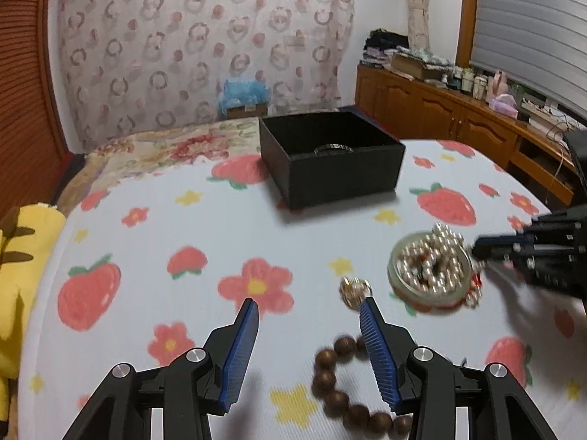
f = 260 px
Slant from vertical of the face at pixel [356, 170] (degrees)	1
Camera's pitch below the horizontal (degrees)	40
